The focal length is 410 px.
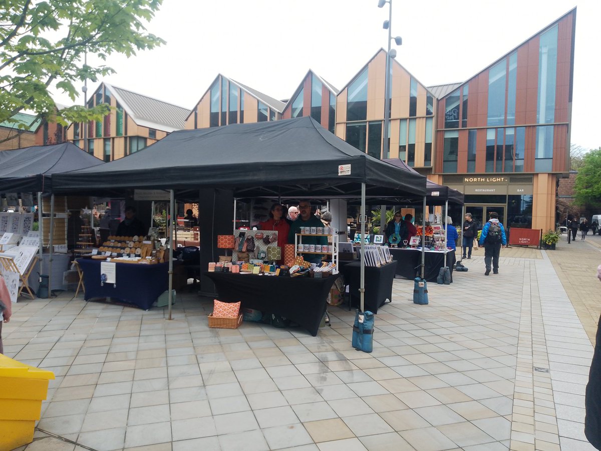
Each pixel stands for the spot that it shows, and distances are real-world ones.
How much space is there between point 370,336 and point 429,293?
4263 millimetres

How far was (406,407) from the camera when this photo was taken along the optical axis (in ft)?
11.1

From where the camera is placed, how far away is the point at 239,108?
31281 millimetres

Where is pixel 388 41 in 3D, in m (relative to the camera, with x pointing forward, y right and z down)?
(14.19, 3.04, -6.31)

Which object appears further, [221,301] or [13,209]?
[13,209]

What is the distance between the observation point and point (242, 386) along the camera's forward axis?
3.71 metres

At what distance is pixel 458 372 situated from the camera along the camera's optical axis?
4195 mm

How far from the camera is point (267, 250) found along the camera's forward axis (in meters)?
5.73

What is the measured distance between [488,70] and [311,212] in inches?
951

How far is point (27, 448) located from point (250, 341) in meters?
2.55

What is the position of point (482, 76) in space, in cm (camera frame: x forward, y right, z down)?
(2534, 1118, -915)

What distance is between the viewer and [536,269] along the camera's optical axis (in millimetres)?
13227

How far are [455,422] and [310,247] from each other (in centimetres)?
280

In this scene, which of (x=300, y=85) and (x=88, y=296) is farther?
(x=300, y=85)

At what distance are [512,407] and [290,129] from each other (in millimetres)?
4207

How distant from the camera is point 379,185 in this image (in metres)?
4.95

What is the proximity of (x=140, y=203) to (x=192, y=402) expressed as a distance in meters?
6.45

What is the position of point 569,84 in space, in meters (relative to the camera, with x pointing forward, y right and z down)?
(23.50, 15.33, -8.03)

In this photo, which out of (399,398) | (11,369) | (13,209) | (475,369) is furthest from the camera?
(13,209)

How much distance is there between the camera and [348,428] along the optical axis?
3.03m

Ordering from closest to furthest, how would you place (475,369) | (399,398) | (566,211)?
(399,398)
(475,369)
(566,211)

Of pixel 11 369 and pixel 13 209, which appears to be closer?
pixel 11 369

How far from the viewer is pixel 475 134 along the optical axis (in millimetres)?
25672
